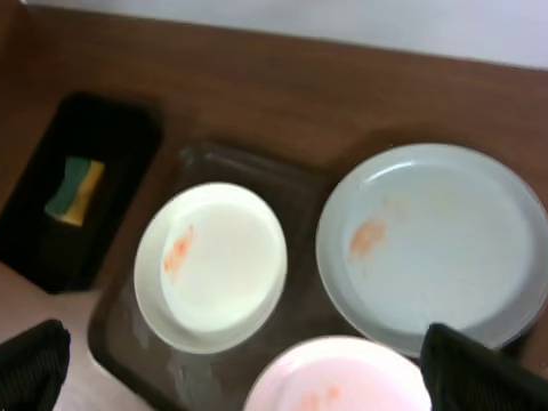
**The plate located at (435, 241) would fall on which page of a book spread, right or left, if the image is printed as-is?**
right

**After flipping this image so top swaps with bottom, is the plate located at (435, 241) on the right or left?**
right

